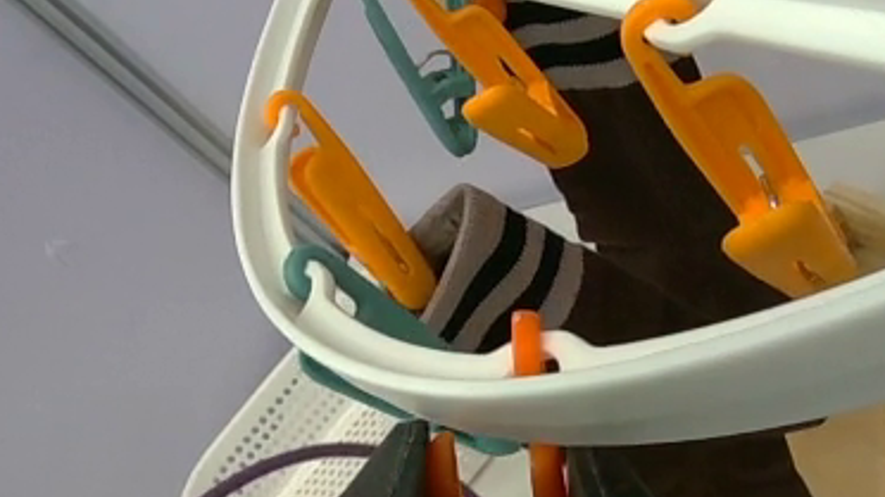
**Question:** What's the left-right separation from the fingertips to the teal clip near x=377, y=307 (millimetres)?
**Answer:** 24 left

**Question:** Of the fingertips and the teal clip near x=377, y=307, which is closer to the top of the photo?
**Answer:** The teal clip near x=377, y=307.

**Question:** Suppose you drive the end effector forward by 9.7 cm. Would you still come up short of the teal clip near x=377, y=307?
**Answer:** No.

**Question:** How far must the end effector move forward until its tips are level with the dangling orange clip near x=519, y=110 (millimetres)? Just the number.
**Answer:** 112

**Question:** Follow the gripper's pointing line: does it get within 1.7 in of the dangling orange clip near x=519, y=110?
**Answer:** Yes.

